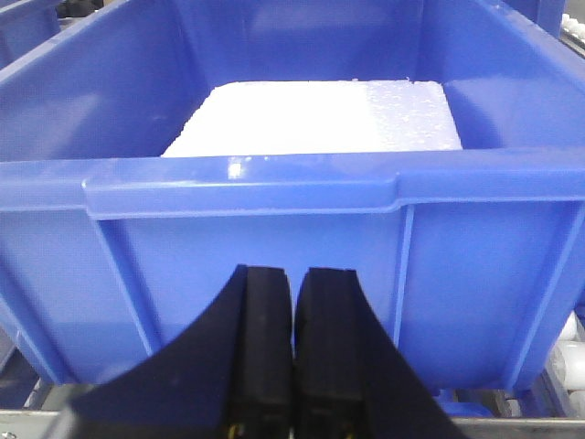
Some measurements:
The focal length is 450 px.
closer one? the white foam block located at [315, 120] / the point at [349, 405] -> the point at [349, 405]
Estimate the distance between the camera and the point at [113, 128]. -> 38.9 cm
How far off is the point at [74, 281] from whoever took this picture? -> 23.1 cm
From where this photo was taken, how far away is the point at [126, 180]? -> 17.2 cm
For this image, determine the depth of the point at [367, 85]. -> 46.4 cm
